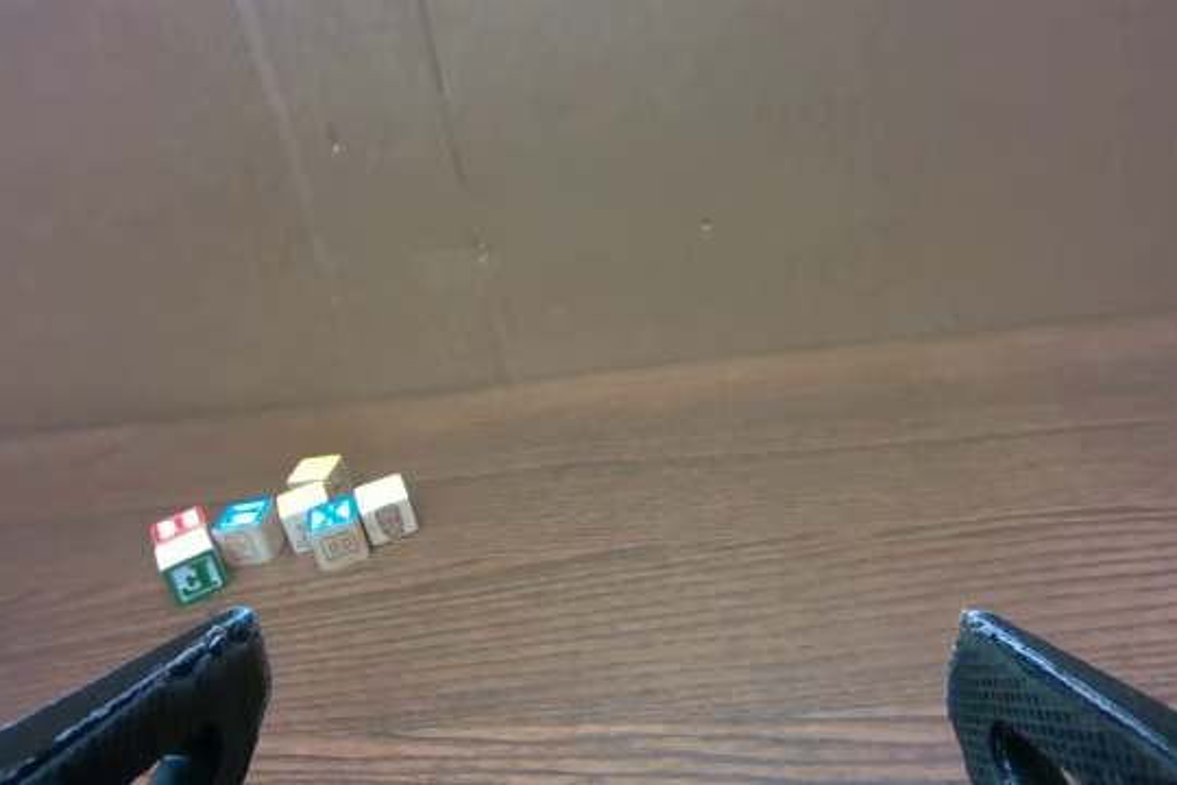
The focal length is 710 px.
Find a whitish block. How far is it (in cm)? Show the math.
Position in the image: (249, 533)
Edges: (239, 503), (258, 563)
Span in pixels = √((258 - 239)² + (563 - 503)²) = 63 px
True span ≈ 4.1 cm
Depth = focal length · true span / span in pixels = 710 · 4.1 / 63 = 46.2 cm
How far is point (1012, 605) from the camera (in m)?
0.329
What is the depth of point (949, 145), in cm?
53.4
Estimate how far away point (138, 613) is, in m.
0.428
